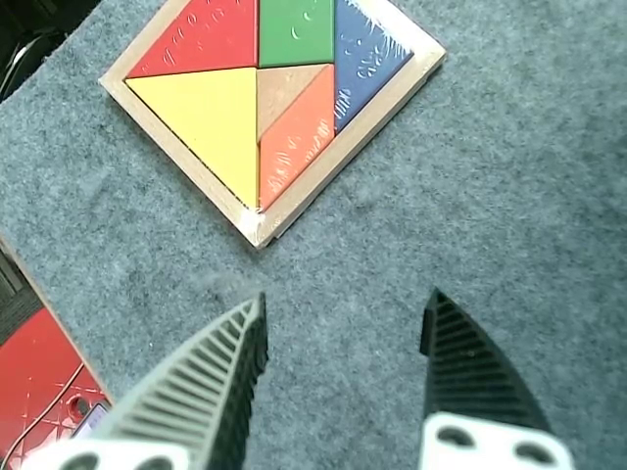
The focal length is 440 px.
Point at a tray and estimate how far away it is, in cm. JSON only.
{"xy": [177, 147], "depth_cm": 23.5}
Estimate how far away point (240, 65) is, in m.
0.231
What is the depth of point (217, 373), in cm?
9.7
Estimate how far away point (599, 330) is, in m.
0.192
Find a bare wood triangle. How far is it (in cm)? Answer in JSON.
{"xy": [282, 93], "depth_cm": 22.5}
